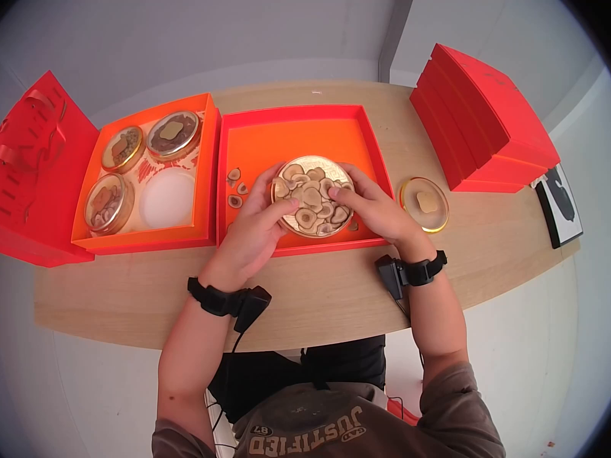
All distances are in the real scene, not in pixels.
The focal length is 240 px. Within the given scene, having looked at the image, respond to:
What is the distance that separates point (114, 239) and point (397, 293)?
18.40 inches

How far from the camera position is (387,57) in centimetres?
87.4

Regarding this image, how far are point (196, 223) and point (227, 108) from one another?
1.101ft

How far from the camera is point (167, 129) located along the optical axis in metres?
0.358

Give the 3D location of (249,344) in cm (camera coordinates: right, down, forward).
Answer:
(-8.7, 18.5, 33.5)

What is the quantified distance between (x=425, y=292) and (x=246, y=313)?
0.845 ft

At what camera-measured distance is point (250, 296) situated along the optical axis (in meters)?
0.290

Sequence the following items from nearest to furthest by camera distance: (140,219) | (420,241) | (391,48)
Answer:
(420,241) → (140,219) → (391,48)

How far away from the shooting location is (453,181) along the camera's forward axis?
430mm

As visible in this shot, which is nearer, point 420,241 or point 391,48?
point 420,241

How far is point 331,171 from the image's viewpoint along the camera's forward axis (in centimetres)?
33.3

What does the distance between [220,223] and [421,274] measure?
0.313m

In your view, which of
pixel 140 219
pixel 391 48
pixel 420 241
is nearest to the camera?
pixel 420 241

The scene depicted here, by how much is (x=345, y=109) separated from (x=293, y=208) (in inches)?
11.22

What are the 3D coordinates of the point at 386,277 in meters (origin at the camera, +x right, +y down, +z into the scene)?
(0.121, 0.071, 0.330)

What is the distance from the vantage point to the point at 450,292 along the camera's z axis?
11.67 inches

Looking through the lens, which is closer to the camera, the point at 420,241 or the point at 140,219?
the point at 420,241

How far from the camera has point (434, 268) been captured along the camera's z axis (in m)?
0.297

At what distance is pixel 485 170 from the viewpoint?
1.086ft

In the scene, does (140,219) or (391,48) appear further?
(391,48)

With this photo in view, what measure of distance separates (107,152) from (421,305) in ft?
2.157

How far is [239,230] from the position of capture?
0.895 feet

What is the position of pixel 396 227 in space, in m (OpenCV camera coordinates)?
(0.123, -0.003, 0.298)
